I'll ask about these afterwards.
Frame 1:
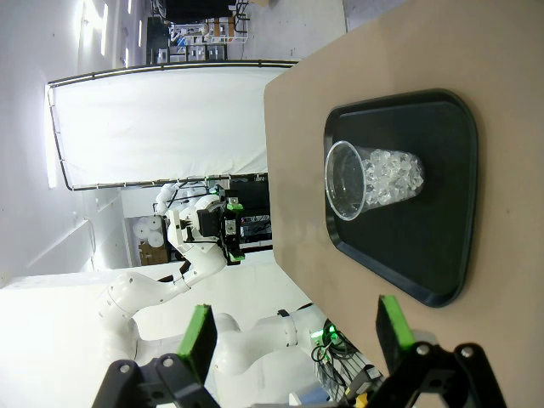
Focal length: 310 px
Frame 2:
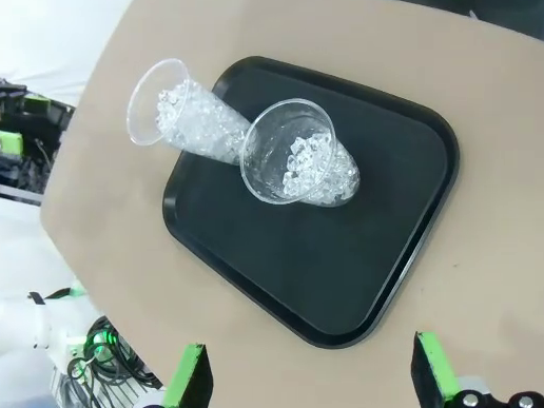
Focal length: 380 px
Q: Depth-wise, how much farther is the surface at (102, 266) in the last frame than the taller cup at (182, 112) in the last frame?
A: 0.24 meters behind.
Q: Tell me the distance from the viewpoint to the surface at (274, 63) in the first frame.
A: About 2.28 meters from the camera.
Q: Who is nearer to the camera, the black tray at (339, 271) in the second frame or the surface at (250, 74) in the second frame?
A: The black tray at (339, 271) in the second frame is nearer.
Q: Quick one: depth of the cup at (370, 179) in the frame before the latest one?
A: The depth is 0.32 meters.
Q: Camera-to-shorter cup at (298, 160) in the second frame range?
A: Approximately 0.36 meters.
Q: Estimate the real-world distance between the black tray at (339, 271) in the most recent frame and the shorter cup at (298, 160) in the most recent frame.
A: 0.12 meters or so.
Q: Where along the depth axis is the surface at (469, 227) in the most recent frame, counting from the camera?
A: Approximately 0.32 meters.
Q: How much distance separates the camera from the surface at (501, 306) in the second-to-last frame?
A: The camera is 0.25 meters from the surface at (501, 306) in the second-to-last frame.
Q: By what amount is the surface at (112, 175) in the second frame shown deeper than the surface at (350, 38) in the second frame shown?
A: Close to 0.20 meters.
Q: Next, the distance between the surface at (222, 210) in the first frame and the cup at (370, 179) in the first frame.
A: 0.35 meters or so.
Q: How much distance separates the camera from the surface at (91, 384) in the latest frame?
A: Roughly 0.68 meters from the viewpoint.
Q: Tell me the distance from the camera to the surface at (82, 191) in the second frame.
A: I'd estimate 0.67 meters.
